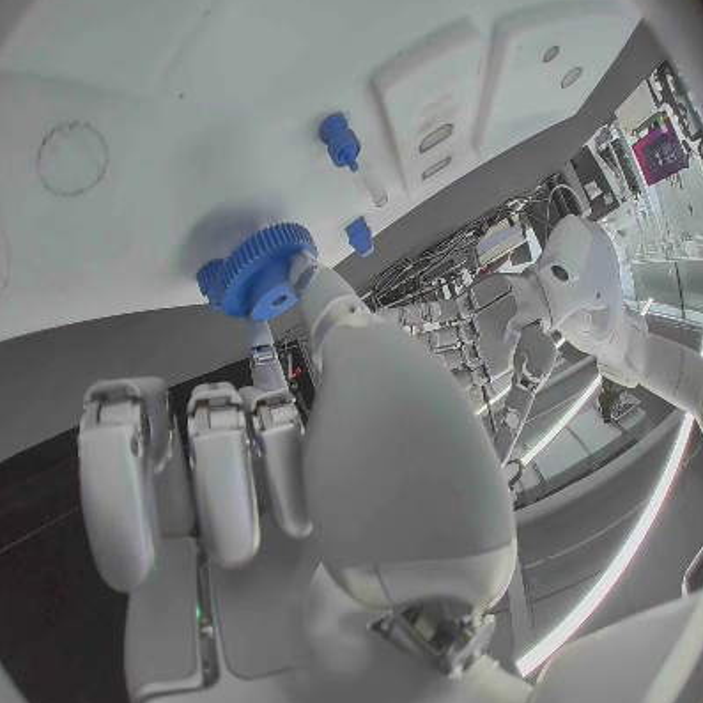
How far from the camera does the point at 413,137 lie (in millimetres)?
111

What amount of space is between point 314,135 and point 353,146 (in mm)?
19

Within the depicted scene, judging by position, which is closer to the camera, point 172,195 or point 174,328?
point 172,195

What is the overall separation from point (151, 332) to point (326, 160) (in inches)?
6.62

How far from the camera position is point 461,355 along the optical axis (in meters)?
0.233

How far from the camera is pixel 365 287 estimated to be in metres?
0.562

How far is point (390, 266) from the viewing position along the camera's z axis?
19.34 inches

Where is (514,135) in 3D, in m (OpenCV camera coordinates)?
(0.153, -0.158, 0.159)

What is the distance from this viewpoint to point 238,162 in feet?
0.261

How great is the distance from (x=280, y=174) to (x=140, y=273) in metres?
0.084

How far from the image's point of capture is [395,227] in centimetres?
27.8

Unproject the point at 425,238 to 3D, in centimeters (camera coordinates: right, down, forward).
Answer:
(14.0, -16.9, 41.7)

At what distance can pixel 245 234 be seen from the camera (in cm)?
12.7

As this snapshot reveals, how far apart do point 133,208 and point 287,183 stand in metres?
0.075

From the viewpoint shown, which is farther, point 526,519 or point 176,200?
point 526,519

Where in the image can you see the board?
(126, 57)

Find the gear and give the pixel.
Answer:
(259, 268)

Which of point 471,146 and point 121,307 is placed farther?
point 471,146

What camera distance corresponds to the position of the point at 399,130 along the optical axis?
0.332 feet
